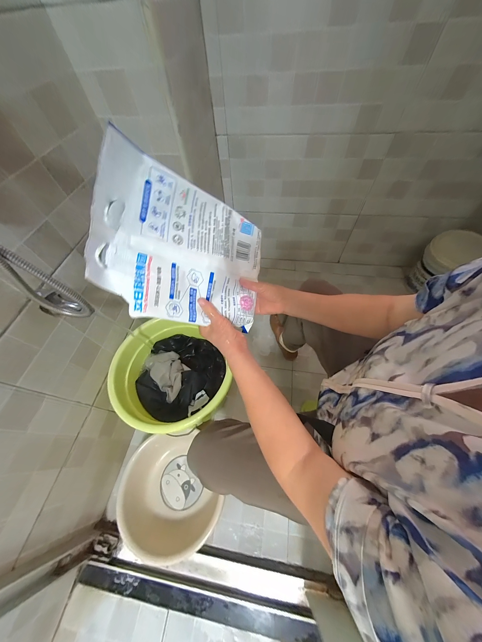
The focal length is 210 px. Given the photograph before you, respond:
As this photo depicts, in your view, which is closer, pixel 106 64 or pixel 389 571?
pixel 389 571

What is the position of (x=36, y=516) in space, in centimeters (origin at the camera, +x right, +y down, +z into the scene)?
(-45.9, 43.9, 46.8)

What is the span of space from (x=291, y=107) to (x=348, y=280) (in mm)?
809

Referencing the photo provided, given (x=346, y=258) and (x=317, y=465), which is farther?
(x=346, y=258)

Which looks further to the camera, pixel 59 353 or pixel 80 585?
pixel 80 585

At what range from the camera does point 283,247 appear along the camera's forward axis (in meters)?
1.207

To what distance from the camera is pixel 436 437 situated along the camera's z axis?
0.595ft

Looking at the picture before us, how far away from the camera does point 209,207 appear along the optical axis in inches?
16.53

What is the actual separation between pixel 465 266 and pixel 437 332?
0.099m

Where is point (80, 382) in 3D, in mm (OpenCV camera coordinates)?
(-425, 162, 550)

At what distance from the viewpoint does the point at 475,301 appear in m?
0.218

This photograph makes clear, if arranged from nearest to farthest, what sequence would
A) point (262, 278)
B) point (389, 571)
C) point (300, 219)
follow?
point (389, 571), point (300, 219), point (262, 278)

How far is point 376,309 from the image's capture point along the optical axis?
0.397 meters

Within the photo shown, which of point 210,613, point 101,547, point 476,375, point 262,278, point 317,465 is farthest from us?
point 262,278

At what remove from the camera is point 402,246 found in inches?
44.12

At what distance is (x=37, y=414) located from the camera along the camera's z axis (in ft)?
1.478

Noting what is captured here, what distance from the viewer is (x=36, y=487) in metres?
0.458

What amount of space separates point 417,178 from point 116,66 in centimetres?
108.4

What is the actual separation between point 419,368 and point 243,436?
337 millimetres

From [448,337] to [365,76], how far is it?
893 mm

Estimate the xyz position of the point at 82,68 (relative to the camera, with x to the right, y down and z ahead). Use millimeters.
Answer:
(-338, -539, 444)

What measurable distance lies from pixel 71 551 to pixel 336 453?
29.87 inches

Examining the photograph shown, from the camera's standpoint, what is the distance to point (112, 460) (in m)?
0.687
